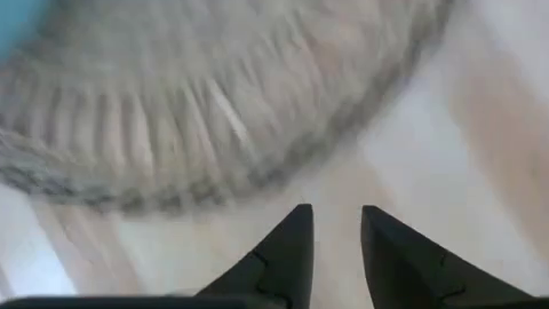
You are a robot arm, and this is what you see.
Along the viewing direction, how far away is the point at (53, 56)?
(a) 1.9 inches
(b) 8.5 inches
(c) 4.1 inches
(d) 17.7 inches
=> b
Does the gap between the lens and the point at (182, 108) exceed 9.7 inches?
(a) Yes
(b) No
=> b
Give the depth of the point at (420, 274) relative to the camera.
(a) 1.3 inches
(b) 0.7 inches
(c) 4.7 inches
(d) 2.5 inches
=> d
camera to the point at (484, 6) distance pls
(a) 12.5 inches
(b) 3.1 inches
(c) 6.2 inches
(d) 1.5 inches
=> c
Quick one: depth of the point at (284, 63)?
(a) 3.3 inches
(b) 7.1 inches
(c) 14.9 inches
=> b
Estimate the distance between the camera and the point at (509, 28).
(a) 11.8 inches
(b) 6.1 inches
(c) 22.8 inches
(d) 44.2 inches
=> b
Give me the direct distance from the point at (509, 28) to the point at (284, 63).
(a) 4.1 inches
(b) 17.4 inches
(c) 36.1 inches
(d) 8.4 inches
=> a
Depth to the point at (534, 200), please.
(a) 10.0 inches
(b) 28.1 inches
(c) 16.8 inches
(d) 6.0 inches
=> d
